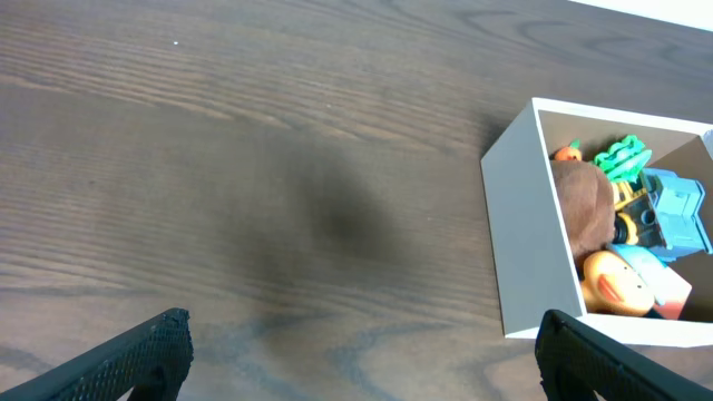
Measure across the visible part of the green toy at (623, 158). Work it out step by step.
True size ~ 3.5 cm
Edges: (611, 146), (638, 173)
Size in pixels = sqrt((638 - 611)**2 + (173 - 146)**2) = 38 px
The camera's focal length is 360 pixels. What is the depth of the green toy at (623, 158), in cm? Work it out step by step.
Depth = focal length * true size / size in pixels = 360 * 3.5 / 38 = 33.2 cm
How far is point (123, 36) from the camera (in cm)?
39.8
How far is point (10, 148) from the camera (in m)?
0.32
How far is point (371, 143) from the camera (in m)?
0.39
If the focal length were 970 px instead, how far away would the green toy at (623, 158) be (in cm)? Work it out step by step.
Depth = focal length * true size / size in pixels = 970 * 3.5 / 38 = 89.3 cm
